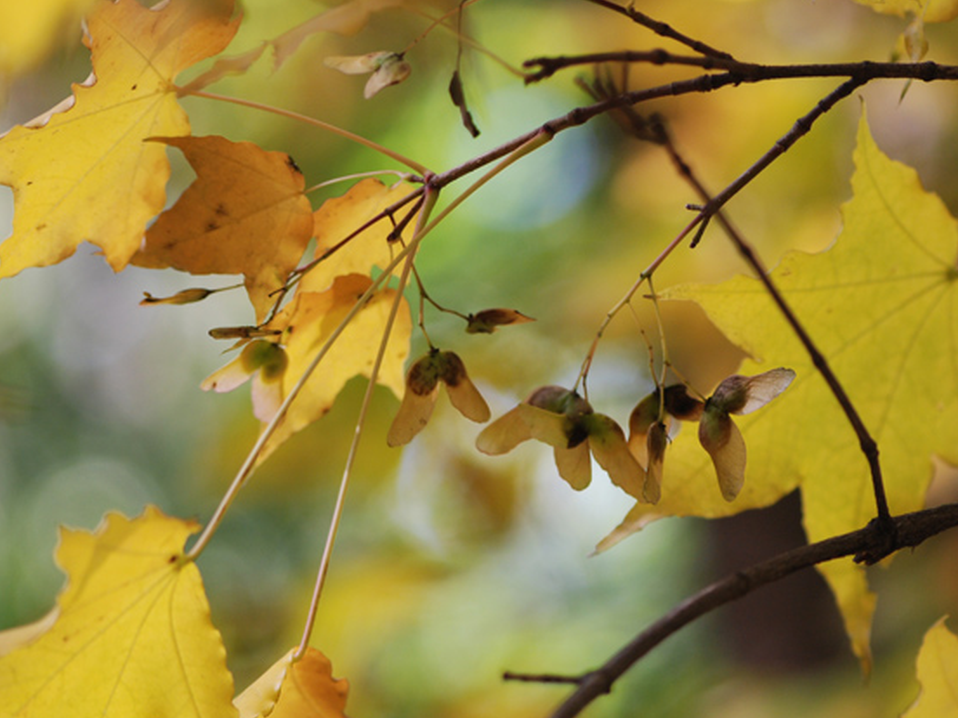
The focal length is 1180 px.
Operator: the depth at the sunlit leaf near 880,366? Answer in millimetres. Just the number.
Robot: 273
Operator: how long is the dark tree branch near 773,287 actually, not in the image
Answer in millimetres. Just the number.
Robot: 80
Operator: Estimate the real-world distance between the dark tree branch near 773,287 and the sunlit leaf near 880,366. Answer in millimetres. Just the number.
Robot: 82
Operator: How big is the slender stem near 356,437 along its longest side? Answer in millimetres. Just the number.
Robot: 90
